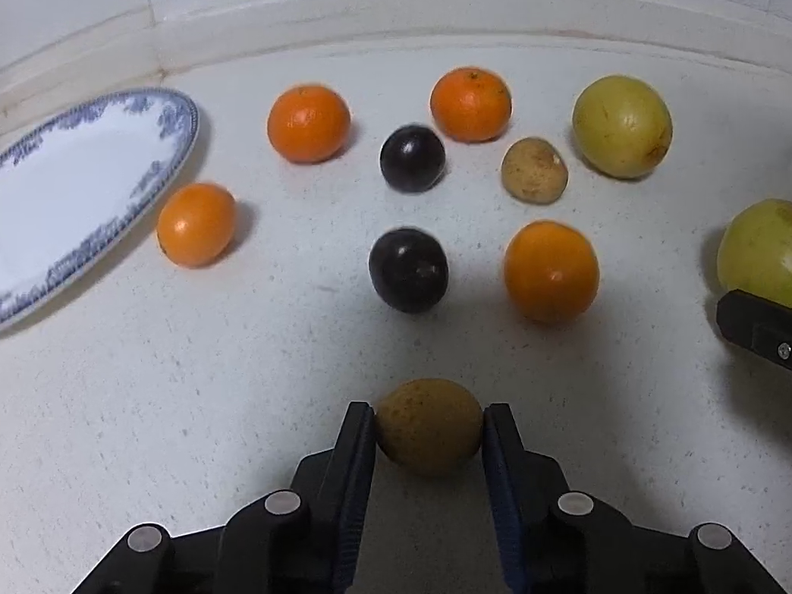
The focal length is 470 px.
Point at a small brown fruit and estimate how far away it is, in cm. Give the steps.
Pixel: (534, 171)
Opposite edges: (503, 160), (567, 182)
Apparent size = √((567 − 503)² + (182 − 160)²) = 68 px
Actual size ≈ 2.8 cm
Depth = focal length × actual size / apparent size = 470 × 2.8 / 68 = 19.4 cm
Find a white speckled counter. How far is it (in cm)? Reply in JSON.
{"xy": [130, 429], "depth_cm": 13.0}
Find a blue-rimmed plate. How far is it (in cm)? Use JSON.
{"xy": [55, 209], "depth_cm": 20.1}
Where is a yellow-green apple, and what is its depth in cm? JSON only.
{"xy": [621, 127], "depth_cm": 18.3}
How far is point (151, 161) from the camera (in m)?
0.212
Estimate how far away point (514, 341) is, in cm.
15.4
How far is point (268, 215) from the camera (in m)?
0.194
